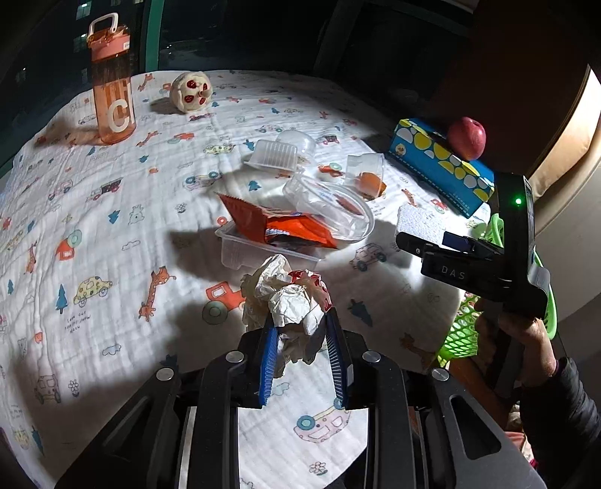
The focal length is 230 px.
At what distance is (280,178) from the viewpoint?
29.0 cm

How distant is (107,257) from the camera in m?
0.17

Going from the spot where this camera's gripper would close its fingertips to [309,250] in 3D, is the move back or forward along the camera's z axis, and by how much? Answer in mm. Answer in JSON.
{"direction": "forward", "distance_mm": 53}

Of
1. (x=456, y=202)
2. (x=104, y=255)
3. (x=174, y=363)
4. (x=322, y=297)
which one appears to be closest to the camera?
(x=322, y=297)

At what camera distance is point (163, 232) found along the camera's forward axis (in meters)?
0.20

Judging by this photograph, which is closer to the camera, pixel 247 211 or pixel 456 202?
pixel 247 211

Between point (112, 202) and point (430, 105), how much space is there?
666mm

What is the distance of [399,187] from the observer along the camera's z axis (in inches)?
13.85

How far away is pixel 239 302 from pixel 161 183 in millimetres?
185

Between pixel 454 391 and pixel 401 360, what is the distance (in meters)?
0.15

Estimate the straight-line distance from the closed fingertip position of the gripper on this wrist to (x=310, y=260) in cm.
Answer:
5.7

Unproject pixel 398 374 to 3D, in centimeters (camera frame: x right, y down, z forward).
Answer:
(3.2, 3.9, 6.3)

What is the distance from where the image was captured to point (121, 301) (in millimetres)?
156

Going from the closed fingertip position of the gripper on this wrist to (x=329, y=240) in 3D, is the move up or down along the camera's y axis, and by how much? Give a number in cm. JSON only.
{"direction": "up", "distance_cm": 4.8}

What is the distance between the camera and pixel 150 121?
0.32 meters

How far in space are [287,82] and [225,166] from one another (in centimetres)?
48.3

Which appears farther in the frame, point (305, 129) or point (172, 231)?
point (305, 129)

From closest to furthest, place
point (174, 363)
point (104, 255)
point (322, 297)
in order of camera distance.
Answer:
point (322, 297) < point (174, 363) < point (104, 255)

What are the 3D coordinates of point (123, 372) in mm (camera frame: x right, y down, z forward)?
(-139, 92, 125)

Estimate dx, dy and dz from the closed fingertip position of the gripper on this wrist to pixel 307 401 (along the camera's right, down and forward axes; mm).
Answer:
(6, 76, 20)

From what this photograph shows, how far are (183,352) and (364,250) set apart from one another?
0.21 metres

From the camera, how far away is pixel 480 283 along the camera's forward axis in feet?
0.45

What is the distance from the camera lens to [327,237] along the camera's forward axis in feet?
0.66

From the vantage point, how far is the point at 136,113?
32.9cm

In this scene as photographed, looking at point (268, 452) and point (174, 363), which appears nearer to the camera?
point (268, 452)

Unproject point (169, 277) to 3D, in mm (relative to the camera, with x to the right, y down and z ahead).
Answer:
(-116, 19, 182)

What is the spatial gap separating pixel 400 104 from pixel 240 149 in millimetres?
597
